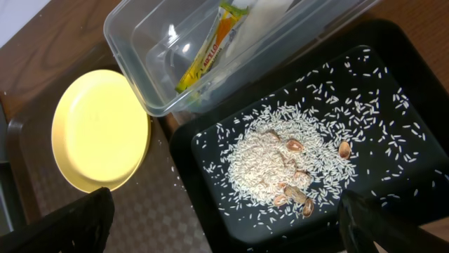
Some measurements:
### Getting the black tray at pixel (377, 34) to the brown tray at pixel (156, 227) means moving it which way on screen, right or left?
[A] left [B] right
A

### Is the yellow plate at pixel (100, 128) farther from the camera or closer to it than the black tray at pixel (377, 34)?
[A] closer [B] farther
B

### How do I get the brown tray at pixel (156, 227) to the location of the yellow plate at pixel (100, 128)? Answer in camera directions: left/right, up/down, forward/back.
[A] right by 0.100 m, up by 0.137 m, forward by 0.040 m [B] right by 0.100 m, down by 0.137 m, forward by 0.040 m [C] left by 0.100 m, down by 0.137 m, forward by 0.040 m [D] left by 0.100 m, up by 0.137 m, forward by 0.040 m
D

